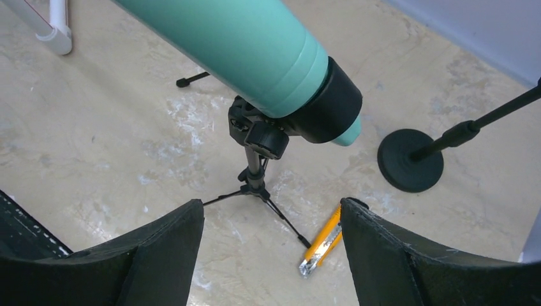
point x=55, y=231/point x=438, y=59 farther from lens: Point x=438, y=59.
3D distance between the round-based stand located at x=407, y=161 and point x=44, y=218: 0.574 metres.
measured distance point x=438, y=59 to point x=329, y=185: 0.339 metres.
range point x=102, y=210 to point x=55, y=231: 0.071 metres.
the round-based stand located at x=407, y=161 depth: 0.453 metres.
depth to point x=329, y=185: 0.453 metres.
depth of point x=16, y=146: 0.441 metres.
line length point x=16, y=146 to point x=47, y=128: 0.051 metres.
